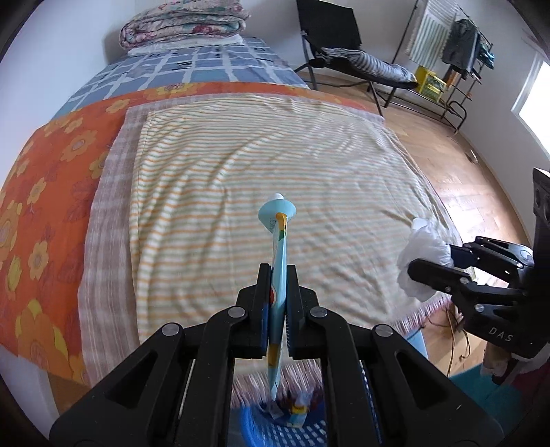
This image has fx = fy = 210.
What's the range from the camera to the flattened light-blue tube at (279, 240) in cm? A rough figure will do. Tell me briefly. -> Roughly 10 cm from the viewpoint.
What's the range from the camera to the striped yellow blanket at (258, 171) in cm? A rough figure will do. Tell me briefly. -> Roughly 29 cm from the viewpoint.
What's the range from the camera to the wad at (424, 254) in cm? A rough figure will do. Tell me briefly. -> Roughly 13 cm from the viewpoint.
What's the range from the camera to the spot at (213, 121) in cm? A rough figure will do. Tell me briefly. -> Roughly 34 cm from the viewpoint.
